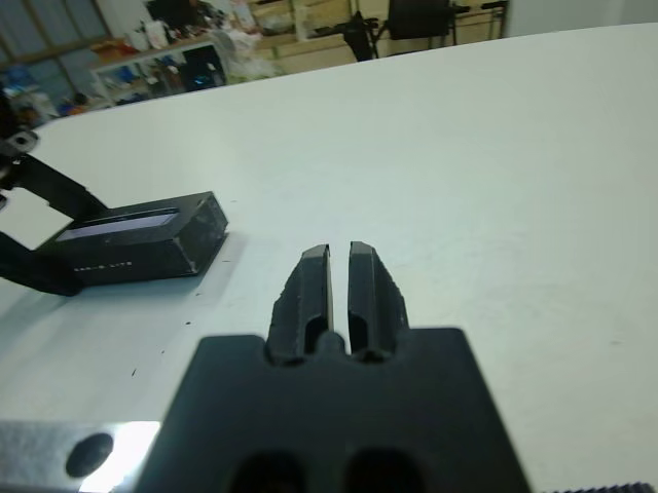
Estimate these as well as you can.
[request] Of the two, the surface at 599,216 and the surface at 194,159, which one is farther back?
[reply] That's the surface at 194,159.
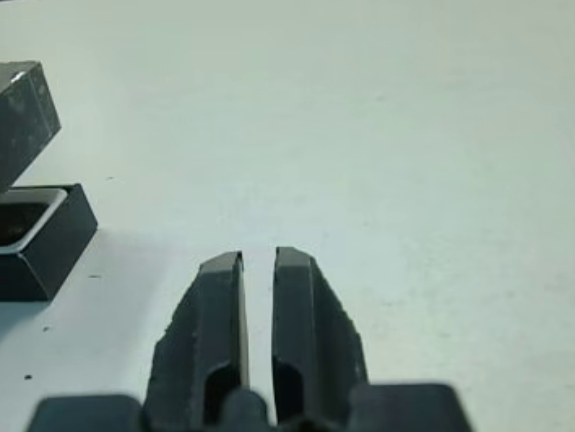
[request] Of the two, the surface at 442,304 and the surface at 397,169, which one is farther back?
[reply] That's the surface at 397,169.
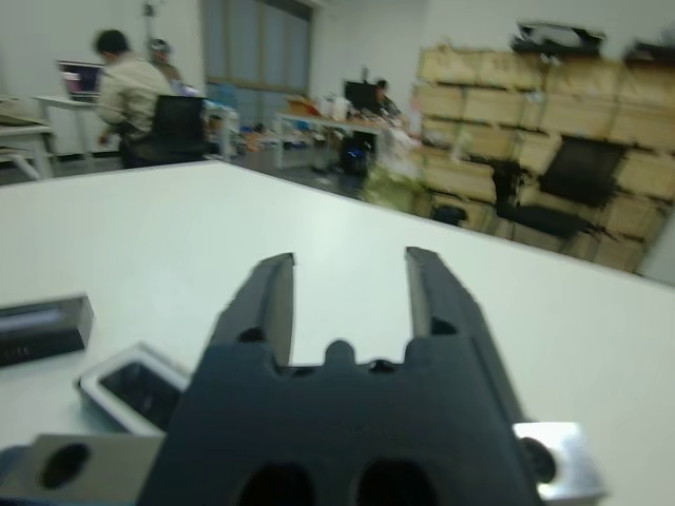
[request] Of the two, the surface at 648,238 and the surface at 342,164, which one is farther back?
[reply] That's the surface at 342,164.
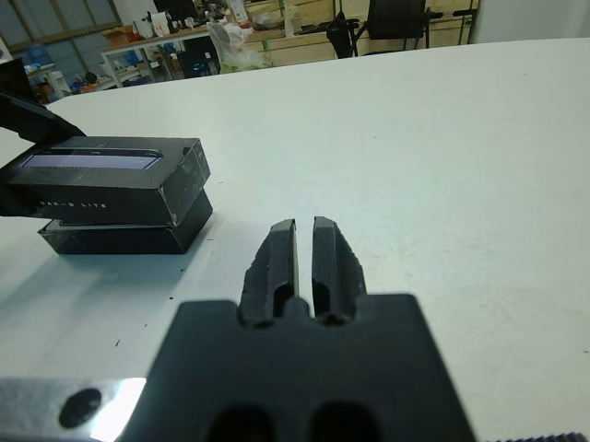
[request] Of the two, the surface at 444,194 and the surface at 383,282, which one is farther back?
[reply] That's the surface at 444,194.
